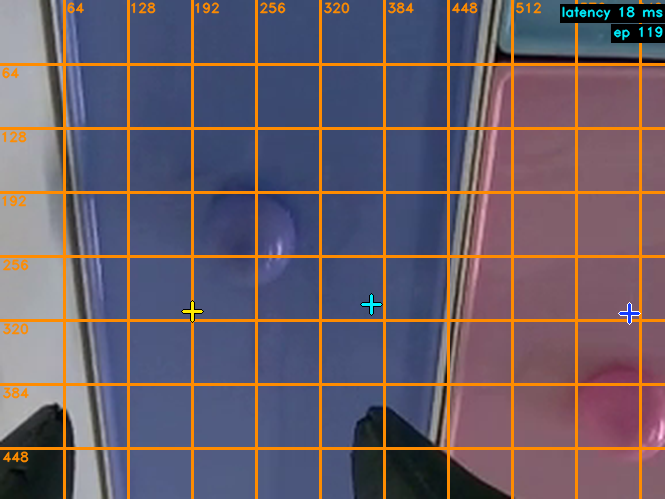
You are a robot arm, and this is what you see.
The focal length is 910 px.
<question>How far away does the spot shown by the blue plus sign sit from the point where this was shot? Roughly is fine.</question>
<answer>Approx. 19 cm</answer>
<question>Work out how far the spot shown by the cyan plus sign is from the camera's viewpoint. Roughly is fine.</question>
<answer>Approx. 19 cm</answer>
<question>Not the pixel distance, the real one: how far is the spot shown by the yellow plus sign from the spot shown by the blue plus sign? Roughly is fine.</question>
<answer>Approx. 9 cm</answer>
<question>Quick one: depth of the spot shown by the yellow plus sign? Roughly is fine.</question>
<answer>Approx. 20 cm</answer>
